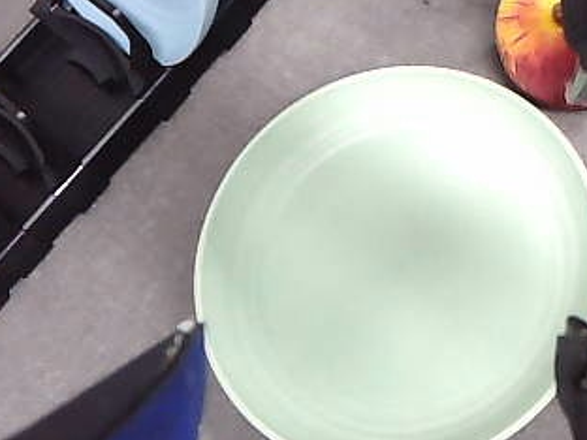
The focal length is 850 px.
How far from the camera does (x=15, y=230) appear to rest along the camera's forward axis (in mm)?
491

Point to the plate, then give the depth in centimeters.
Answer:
[401, 266], 42.8 centimeters

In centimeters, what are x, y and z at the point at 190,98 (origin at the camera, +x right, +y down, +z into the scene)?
(-6.0, -7.2, 51.1)

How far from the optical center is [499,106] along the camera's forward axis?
420 millimetres

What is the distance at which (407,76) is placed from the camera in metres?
0.443

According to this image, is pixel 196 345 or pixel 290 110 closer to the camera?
pixel 196 345

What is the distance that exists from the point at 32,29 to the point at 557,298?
1.168 ft

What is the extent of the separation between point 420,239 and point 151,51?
190 millimetres

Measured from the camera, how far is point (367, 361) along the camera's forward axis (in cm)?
41.6

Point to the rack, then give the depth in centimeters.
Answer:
[51, 83], 54.1 centimeters

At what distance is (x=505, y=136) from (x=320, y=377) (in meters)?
0.151

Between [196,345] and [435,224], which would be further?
[435,224]

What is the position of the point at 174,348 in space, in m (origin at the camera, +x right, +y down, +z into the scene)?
(-0.016, 0.018, 0.123)

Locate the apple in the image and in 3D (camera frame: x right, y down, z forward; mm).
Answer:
[529, 36], at (109, -85, 383)

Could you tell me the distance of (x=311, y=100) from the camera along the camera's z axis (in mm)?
459

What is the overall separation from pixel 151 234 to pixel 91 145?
0.062m

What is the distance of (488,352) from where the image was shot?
0.396m

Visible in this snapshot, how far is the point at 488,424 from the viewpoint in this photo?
14.88 inches

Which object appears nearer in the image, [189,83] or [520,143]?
[520,143]

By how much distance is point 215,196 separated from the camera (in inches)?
17.76
